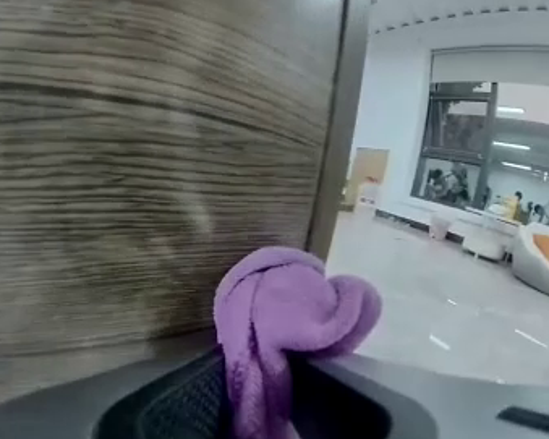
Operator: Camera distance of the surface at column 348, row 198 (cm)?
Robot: 373.8 centimeters
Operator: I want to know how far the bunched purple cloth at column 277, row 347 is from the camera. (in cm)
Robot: 8.4 centimeters
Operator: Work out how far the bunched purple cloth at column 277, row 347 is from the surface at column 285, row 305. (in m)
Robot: 0.016 meters
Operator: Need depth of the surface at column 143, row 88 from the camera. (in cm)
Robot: 7.0 centimeters
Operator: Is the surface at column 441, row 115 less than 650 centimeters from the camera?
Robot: Yep
